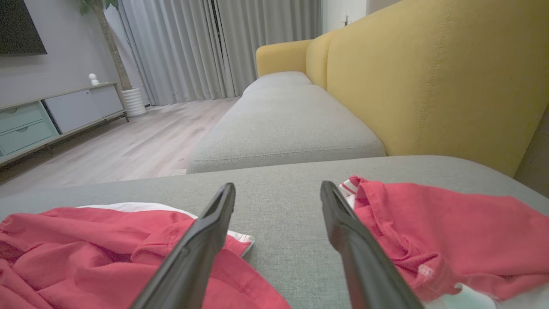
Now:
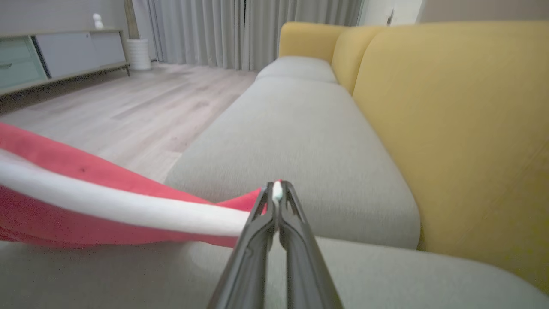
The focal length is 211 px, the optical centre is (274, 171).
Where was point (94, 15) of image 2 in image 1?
[90, 75]
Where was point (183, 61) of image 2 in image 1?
[174, 101]
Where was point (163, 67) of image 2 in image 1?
[157, 109]
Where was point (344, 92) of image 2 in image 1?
[319, 88]
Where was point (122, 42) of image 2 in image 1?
[118, 93]
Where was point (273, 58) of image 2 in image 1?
[254, 79]
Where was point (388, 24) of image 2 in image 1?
[345, 26]
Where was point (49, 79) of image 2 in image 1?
[60, 135]
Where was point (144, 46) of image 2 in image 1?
[137, 94]
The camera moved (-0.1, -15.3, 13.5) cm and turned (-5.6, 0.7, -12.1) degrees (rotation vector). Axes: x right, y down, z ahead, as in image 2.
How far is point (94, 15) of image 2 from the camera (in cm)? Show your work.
Match in image 1: (90, 75)
Lens distortion: too large to triangulate
Depth by eye ≈ 207.5 cm
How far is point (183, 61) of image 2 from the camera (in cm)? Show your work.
Match in image 1: (174, 101)
Lens distortion: small
Corrected for the turn = (174, 101) rotated by (5.6, -0.7, 12.1) degrees = (186, 56)
Shift in y = 56 − 61 = -5 px, too small to triangulate
Depth by eye ≈ 326.2 cm
